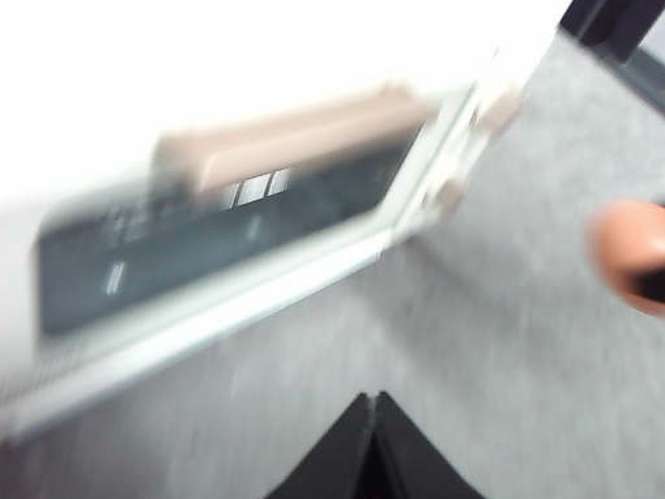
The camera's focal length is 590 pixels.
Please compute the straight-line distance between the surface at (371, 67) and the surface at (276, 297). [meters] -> Around 0.180m, point to point.
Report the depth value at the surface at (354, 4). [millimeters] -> The camera is 238mm from the surface at (354, 4).
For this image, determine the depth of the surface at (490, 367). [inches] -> Around 17.7in.
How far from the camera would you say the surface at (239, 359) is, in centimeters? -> The depth is 38.8cm.
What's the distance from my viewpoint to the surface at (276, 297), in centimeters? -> I'd say 40.1cm.
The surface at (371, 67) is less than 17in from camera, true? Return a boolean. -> True
